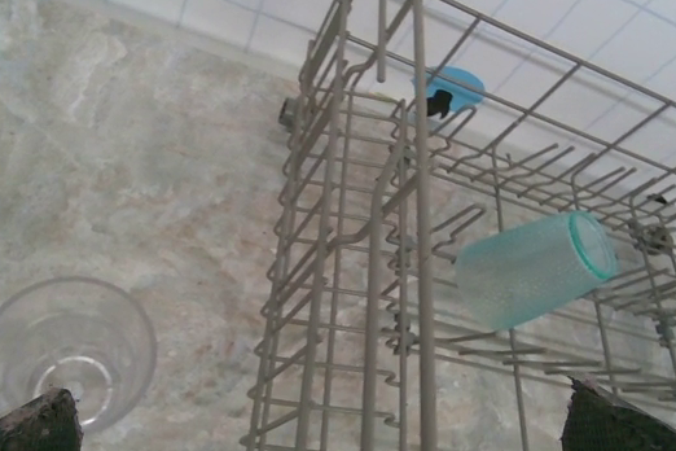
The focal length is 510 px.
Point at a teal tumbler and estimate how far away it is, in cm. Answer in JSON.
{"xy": [522, 272], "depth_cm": 37.2}
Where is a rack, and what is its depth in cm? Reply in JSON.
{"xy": [404, 428], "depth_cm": 37.8}
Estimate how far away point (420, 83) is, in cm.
21.3
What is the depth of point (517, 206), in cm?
57.9
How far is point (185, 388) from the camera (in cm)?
35.2
